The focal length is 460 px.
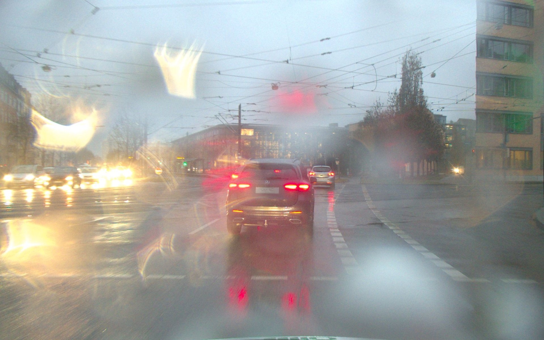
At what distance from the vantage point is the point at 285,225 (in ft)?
28.7

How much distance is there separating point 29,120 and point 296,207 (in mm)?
44768

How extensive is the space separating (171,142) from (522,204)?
33838 mm

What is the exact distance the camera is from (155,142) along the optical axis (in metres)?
44.6

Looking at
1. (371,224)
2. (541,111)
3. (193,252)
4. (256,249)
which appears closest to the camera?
(193,252)

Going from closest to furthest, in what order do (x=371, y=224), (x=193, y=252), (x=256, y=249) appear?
(x=193, y=252) → (x=256, y=249) → (x=371, y=224)

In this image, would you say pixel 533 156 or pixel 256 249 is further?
pixel 533 156

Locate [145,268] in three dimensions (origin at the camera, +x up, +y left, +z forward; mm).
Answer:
(-1386, 1885, 6584)

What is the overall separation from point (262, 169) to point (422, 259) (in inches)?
130

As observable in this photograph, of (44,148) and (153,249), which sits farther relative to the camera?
(44,148)

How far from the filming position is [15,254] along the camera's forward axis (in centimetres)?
743

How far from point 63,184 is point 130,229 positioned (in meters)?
22.4

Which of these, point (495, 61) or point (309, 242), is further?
point (495, 61)

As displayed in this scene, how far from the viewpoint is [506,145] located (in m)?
44.5

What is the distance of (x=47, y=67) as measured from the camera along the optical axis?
29.5m

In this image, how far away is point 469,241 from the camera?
30.9 feet

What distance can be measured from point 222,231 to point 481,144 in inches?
1680

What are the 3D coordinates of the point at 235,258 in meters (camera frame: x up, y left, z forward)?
(-1.66, 0.78, 8.74)

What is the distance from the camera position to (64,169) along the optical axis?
30133 mm

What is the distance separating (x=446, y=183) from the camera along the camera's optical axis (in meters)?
40.9

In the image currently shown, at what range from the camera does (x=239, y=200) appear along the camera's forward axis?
8823mm

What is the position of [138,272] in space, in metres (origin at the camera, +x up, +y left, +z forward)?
(-1.39, 1.89, 6.29)

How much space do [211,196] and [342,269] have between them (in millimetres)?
2808
